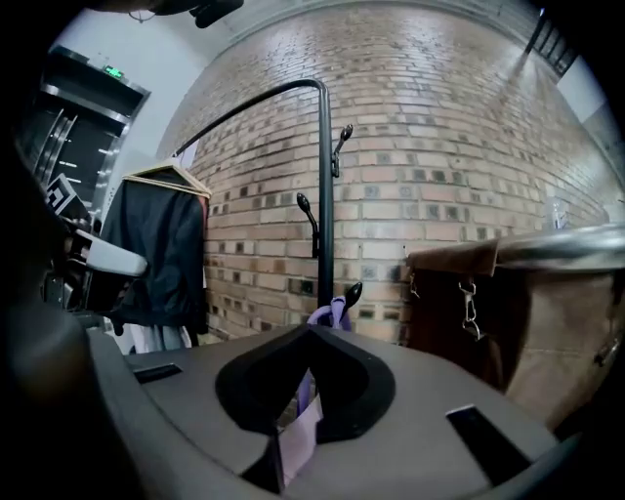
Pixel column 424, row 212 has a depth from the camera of 380 mm.
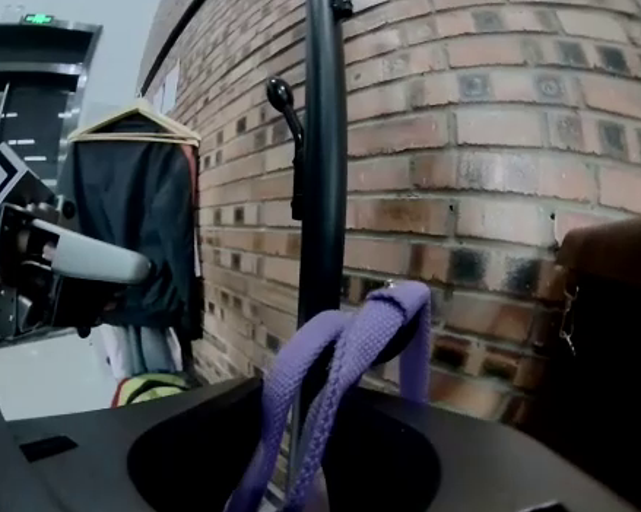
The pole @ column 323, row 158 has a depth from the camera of 116 mm.
